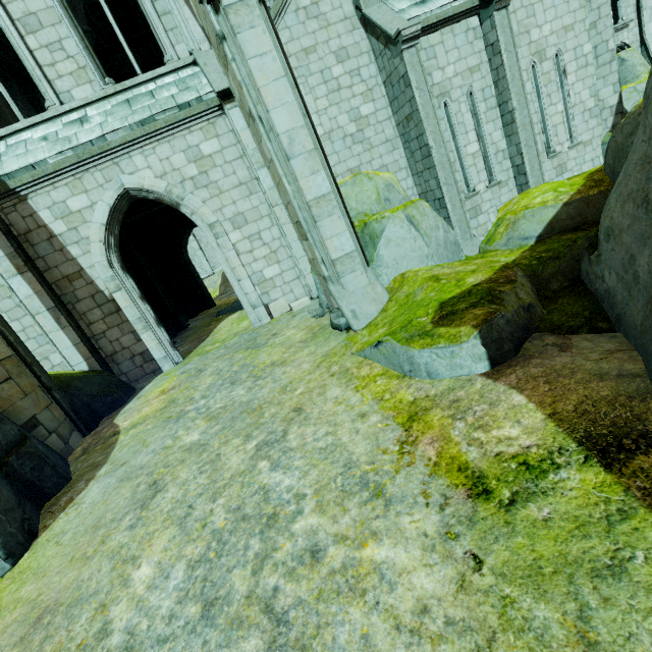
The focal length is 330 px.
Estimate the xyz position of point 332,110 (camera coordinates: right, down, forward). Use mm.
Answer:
(214, -6950, 10516)

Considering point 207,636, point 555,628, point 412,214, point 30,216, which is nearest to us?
point 555,628

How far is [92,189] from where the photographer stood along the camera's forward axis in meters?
8.36

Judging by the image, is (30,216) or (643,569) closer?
(643,569)

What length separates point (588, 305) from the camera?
401 centimetres

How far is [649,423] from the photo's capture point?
2.21 m

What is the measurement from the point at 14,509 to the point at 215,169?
8.19m

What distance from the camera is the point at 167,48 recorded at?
8.61m

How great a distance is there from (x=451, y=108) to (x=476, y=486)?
11.8 metres

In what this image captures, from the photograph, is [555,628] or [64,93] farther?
[64,93]

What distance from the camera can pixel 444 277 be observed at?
5.12 metres

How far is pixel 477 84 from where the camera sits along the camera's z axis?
10391 millimetres

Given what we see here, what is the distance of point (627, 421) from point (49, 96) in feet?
41.6

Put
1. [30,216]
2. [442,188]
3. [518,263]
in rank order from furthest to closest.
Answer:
[442,188], [30,216], [518,263]

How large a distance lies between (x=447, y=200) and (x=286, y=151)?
6.89 metres

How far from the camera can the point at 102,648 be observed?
7.89 ft

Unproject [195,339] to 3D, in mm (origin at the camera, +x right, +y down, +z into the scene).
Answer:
(-5041, 530, 12555)

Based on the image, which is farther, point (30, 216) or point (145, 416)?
point (30, 216)

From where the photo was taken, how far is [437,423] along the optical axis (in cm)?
304

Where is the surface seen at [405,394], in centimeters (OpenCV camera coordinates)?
(89, 77, 364)

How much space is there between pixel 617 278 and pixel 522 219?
338 cm

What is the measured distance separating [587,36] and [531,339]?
1366 centimetres

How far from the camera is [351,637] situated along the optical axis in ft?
5.98
